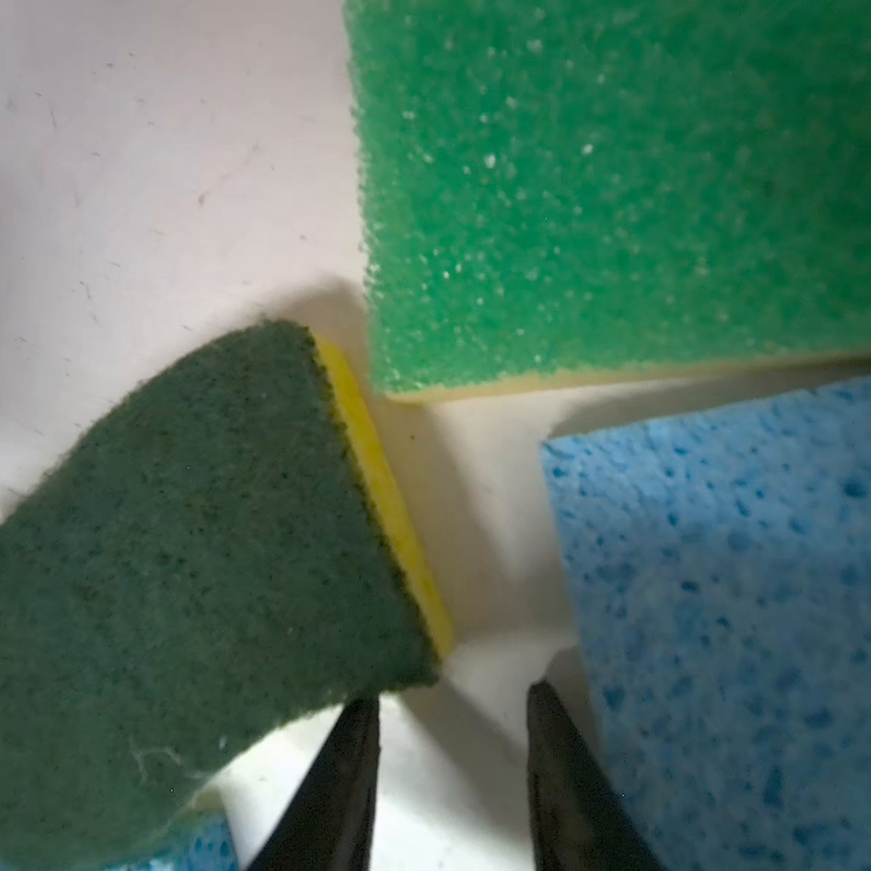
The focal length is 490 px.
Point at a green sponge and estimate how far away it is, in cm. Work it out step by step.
Location: (186, 600)
Edges: (71, 453), (244, 748)
Apparent span = √((244 − 71)² + (748 − 453)²) = 342 px
Real span ≈ 6.4 cm
Distance from the camera = focal length × real span / apparent span = 490 × 6.4 / 342 = 9.2 cm
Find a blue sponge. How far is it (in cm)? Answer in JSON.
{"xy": [864, 642], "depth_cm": 7.4}
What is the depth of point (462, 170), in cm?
8.3
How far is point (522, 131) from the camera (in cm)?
8.0
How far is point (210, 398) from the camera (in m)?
0.092
